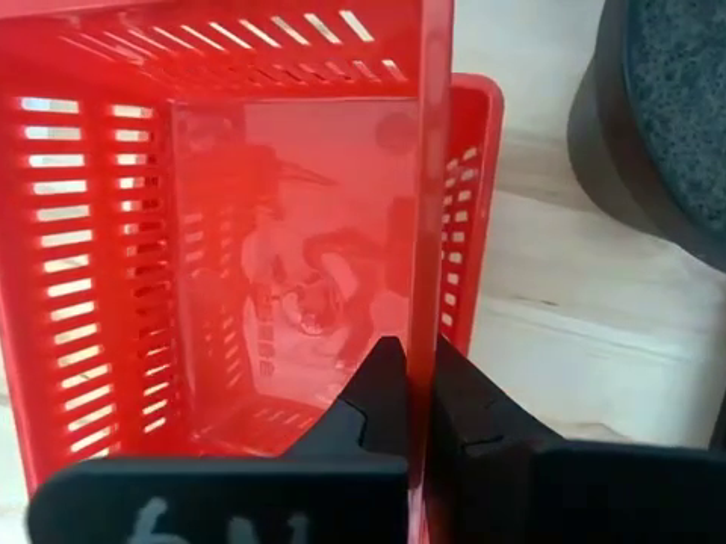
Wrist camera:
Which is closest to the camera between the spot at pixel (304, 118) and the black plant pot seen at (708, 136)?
the black plant pot seen at (708, 136)

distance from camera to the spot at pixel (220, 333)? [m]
0.175 m

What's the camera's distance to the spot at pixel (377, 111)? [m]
0.150 m

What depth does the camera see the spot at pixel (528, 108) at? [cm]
20.2 cm

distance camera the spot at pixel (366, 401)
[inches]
2.9 in

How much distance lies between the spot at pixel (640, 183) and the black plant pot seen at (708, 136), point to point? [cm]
1.8 cm

